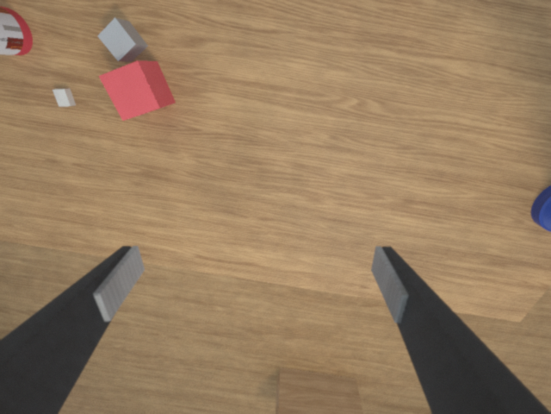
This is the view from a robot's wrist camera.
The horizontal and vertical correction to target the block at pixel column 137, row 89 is 17.0 cm to the left and 4.7 cm up.
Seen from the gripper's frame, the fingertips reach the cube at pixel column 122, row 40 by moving 18.7 cm to the left, 10.2 cm up and 30.0 cm forward.
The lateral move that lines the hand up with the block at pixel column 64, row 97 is 30.4 cm to the left.
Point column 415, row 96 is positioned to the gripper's right.
